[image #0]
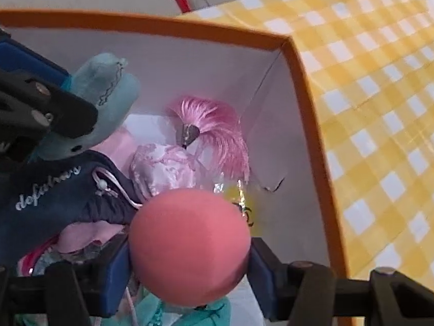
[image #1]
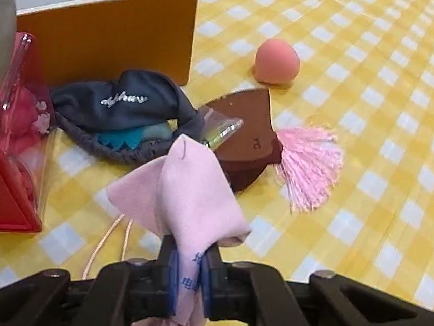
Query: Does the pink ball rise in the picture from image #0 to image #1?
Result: yes
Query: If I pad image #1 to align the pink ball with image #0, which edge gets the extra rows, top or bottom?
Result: top
